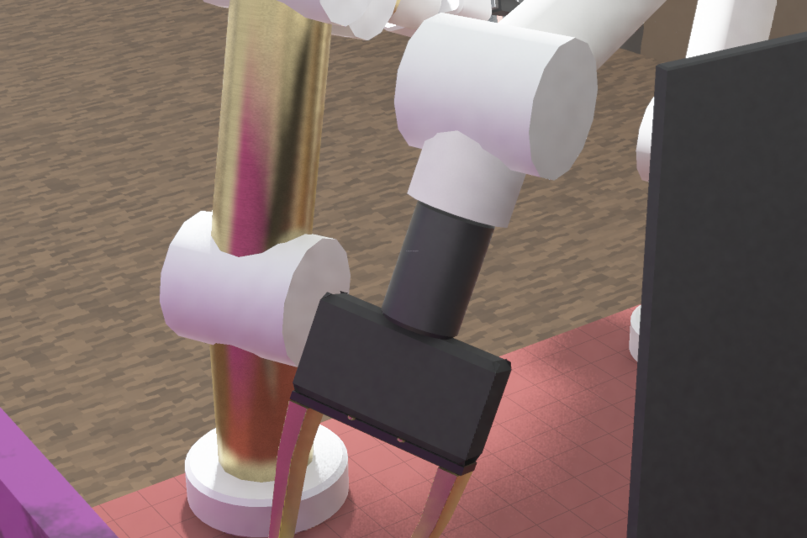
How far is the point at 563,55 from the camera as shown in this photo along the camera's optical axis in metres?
0.885

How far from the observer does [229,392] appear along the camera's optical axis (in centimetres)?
116.1

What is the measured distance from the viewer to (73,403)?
8.982 feet

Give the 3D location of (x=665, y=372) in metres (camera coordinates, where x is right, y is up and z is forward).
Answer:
(0.126, -0.050, 0.767)

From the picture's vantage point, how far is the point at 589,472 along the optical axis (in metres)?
1.256

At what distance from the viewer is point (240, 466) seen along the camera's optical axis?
118.6 centimetres

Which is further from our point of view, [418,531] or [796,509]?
[418,531]

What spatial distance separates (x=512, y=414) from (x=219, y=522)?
0.920ft

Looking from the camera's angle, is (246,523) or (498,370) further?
(246,523)

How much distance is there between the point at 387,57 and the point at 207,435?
3.158 m

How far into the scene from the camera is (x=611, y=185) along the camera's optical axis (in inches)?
139.41

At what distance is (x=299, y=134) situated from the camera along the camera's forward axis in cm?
110.1

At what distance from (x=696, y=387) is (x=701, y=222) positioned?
9.1 centimetres

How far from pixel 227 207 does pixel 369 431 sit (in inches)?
9.45

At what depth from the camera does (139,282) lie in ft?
10.321

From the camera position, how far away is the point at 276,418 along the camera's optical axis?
116.6cm

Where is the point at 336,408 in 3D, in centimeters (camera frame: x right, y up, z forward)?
(-4.0, -8.3, 95.6)

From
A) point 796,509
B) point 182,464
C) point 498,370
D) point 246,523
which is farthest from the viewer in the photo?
point 182,464

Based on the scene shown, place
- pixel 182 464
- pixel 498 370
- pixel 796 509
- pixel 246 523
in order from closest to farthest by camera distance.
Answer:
pixel 796 509, pixel 498 370, pixel 246 523, pixel 182 464

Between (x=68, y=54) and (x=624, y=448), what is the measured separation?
3362mm

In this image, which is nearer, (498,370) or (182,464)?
(498,370)

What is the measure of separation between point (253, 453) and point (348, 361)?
0.839 ft

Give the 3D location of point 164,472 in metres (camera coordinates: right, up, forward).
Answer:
(-0.381, -0.324, 2.548)
